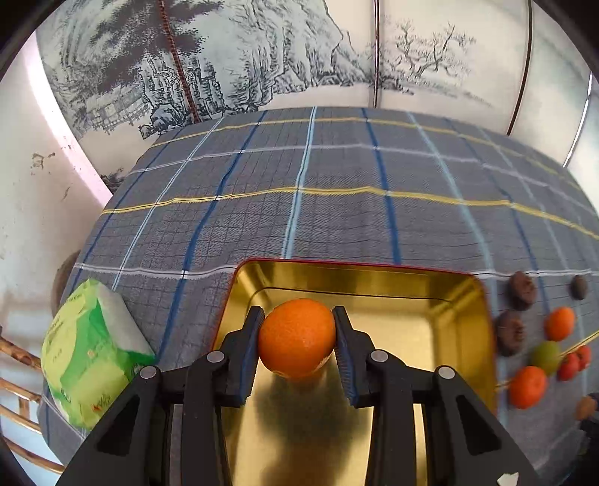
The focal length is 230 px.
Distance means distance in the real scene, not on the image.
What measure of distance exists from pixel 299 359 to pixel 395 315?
0.109 m

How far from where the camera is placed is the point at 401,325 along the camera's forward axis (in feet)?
0.537

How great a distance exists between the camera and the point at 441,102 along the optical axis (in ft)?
1.474

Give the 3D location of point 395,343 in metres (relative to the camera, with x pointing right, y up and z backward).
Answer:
(0.075, -0.068, -0.157)

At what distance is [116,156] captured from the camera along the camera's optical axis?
1.837 ft

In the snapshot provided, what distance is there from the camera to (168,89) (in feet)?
1.392

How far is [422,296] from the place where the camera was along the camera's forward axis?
16.6 cm

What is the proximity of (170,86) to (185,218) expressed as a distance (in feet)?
1.570

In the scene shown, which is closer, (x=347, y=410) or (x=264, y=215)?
(x=347, y=410)

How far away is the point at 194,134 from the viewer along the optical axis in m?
0.412

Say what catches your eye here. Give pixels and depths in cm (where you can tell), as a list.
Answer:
- orange [297,337]: 9.3 cm
- green pack [89,354]

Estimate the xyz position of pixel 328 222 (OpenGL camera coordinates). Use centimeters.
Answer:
(3.0, 3.2, -22.8)

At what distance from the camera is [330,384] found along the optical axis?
14.5 centimetres

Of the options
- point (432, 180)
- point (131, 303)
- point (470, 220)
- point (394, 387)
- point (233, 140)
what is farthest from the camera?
point (233, 140)

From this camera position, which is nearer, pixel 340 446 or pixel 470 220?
pixel 340 446

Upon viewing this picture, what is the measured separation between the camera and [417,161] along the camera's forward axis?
0.284 meters

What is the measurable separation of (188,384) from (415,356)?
0.158 m

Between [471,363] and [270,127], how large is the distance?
43.8 centimetres
